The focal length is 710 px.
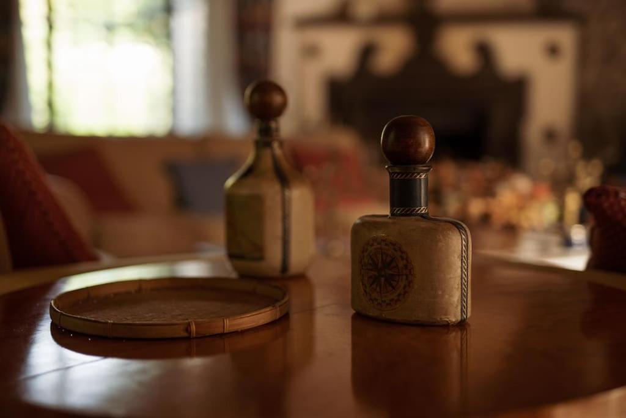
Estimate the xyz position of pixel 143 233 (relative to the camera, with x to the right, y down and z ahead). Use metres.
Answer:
(-0.78, 0.11, 3.26)

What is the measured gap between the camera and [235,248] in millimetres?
1035

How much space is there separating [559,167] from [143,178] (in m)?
2.94

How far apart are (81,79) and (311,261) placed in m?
4.92

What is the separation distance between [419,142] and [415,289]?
0.49 feet

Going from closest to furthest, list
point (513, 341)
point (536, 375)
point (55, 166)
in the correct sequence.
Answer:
point (536, 375)
point (513, 341)
point (55, 166)

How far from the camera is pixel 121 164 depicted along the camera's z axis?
3.82 meters

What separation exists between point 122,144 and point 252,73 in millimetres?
2528

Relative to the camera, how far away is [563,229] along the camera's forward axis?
9.29ft

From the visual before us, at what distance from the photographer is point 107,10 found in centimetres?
566

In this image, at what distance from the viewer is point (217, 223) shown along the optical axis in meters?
3.40

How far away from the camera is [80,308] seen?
81cm

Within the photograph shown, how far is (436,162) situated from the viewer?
21.1ft

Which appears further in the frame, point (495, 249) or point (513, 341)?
point (495, 249)

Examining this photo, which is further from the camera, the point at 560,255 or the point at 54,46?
the point at 54,46

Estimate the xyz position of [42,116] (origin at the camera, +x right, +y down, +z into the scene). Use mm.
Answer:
(-2039, -696, 5359)

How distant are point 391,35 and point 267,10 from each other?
1173 millimetres

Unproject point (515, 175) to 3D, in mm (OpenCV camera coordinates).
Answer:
(1178, -192, 4133)

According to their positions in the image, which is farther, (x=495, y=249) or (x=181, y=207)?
(x=181, y=207)

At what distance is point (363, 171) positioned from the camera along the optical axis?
473 cm

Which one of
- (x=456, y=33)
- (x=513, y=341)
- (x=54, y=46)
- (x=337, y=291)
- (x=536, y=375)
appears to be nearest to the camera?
(x=536, y=375)

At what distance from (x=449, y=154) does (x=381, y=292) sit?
6081mm

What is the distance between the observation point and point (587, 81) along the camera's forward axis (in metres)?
6.43
